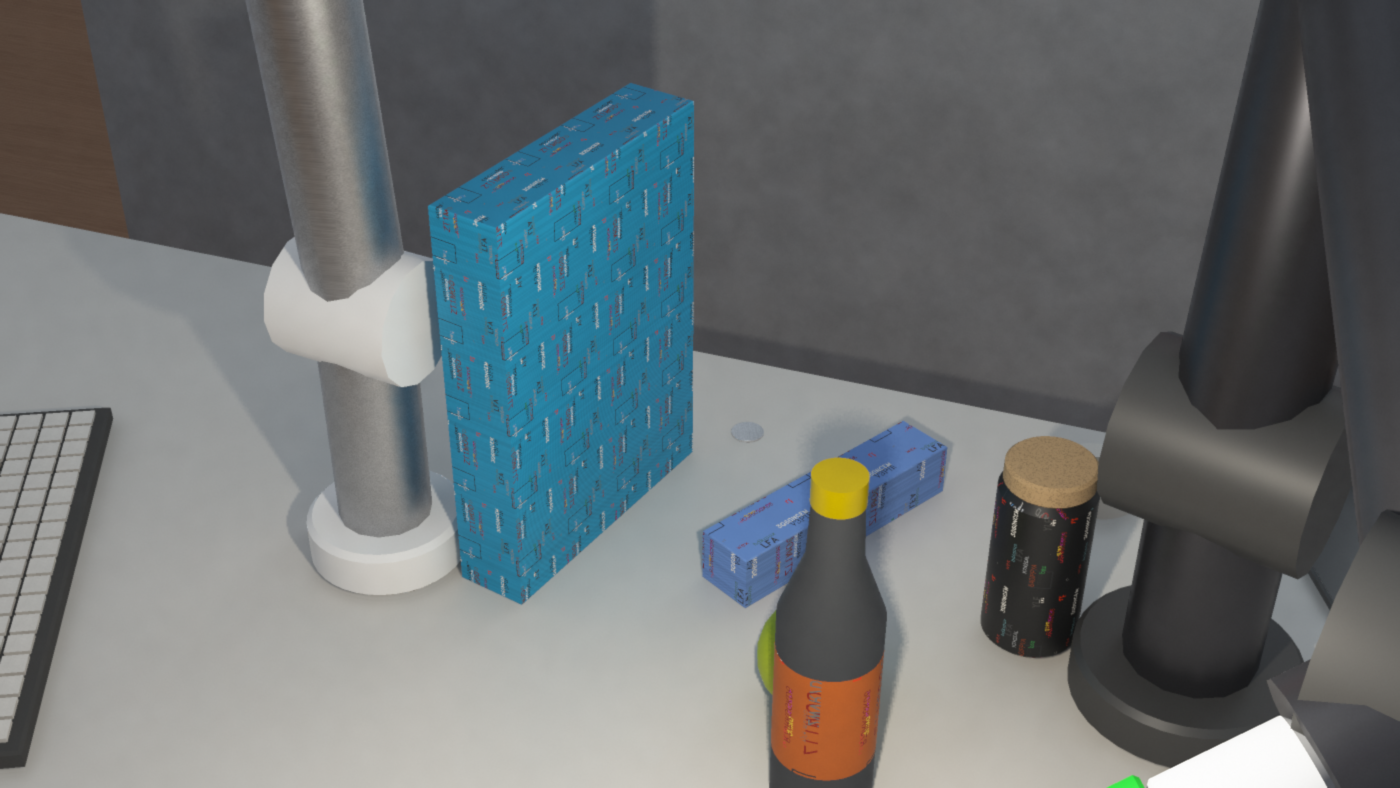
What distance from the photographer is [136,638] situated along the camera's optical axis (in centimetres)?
113.4

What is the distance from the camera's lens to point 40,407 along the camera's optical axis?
1347mm

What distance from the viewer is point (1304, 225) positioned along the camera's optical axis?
2.891ft

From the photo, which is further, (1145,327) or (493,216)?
(1145,327)

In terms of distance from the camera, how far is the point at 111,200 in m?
3.075

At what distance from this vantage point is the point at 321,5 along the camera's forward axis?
37.11 inches

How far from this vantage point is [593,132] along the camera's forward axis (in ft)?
3.620

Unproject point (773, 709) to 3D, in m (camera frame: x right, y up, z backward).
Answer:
(0.041, -0.177, -0.986)

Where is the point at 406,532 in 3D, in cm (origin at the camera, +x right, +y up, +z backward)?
(-19.5, -9.2, -116.9)

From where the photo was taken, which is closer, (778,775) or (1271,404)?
(1271,404)

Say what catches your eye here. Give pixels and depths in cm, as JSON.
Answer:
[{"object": "jar", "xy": [1040, 546], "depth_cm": 106.5}]

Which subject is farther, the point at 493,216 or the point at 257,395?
the point at 257,395

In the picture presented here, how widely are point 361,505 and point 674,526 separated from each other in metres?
0.220

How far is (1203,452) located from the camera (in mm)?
948

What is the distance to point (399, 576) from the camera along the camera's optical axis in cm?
115.8

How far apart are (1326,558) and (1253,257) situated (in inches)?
14.69

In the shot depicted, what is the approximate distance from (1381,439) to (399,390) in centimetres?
62.1

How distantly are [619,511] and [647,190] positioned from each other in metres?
0.239
